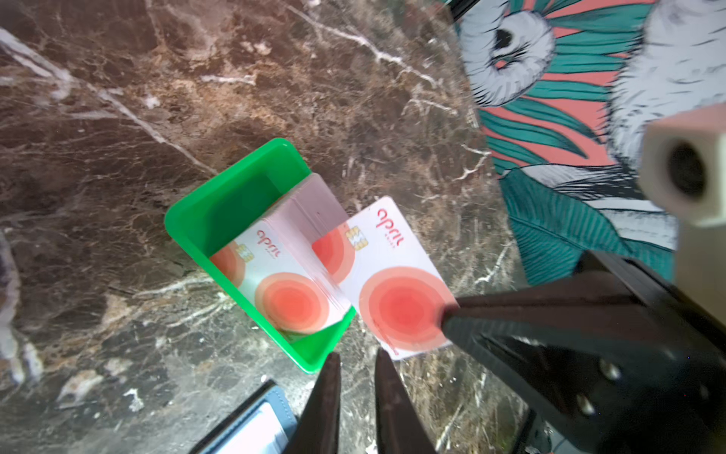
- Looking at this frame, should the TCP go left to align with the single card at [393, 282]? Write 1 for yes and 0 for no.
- 0
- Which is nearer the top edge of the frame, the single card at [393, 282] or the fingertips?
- the single card at [393, 282]
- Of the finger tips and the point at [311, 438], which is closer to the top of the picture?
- the finger tips
